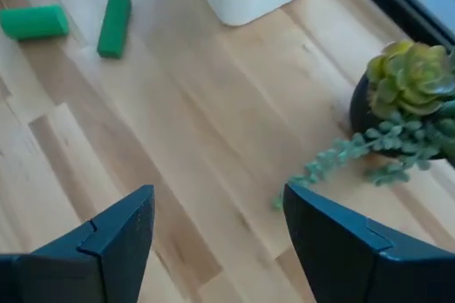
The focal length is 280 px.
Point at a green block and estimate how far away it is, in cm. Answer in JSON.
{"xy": [118, 5], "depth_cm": 31.9}
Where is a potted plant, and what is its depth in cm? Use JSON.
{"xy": [410, 102], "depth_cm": 22.7}
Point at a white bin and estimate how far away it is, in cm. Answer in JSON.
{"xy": [239, 5], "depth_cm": 29.4}
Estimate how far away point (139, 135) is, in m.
0.294
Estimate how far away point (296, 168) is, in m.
0.286
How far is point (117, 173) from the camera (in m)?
0.283
